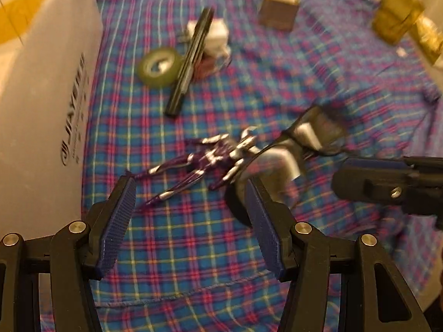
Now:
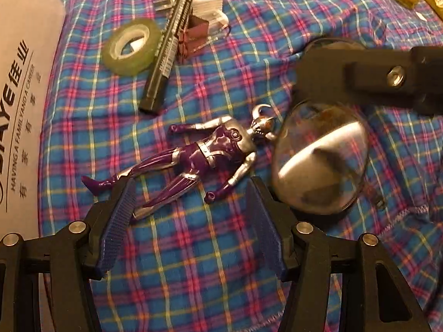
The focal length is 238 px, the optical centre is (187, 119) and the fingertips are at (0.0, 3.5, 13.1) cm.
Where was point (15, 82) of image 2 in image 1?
[78, 83]
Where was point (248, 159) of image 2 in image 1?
[237, 163]
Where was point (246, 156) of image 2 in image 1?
[236, 161]
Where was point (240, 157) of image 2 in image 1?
[232, 161]
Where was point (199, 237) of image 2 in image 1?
[200, 211]
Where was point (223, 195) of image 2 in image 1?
[220, 185]
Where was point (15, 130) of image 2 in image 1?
[77, 117]
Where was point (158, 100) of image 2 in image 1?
[178, 110]
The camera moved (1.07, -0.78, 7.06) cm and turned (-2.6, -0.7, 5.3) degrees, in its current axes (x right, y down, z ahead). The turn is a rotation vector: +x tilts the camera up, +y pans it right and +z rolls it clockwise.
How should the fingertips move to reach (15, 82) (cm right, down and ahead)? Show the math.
Same point in image 1: (78, 83)
Lens distortion: too large to triangulate
Depth by eye ≈ 11.7 cm
Right of the camera ≈ -10.5 cm
Down from the camera ≈ -2.3 cm
Offset = (right, down, depth) − fingertips = (-10.5, -2.3, 11.7) − (0.0, 3.5, 13.1) = (-10.5, -5.8, -1.4) cm
Between the fingers? no
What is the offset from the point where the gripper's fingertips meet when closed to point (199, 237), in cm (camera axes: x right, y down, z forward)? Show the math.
Same point in image 1: (200, 211)
Lens distortion: too large to triangulate
Depth by eye ≈ 11.2 cm
Right of the camera ≈ 0.6 cm
Down from the camera ≈ 6.1 cm
Offset = (right, down, depth) − fingertips = (0.6, 6.1, 11.2) − (0.0, 3.5, 13.1) = (0.6, 2.6, -1.9) cm
Between the fingers? no
